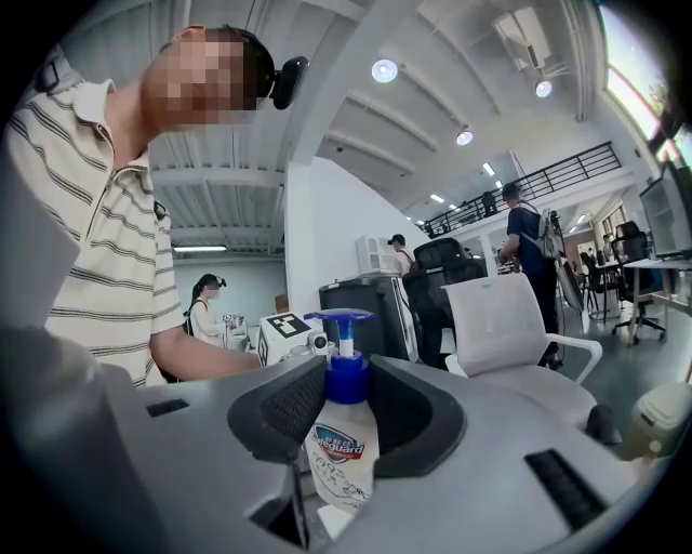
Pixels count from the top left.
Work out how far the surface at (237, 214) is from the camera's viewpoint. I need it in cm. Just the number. 256.0
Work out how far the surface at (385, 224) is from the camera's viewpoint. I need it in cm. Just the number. 324.9
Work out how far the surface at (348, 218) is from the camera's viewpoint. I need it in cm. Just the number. 280.3
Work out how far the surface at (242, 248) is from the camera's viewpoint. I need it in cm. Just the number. 370.2
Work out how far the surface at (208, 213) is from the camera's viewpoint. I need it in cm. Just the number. 226.3
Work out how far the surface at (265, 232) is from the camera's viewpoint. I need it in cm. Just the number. 331.4
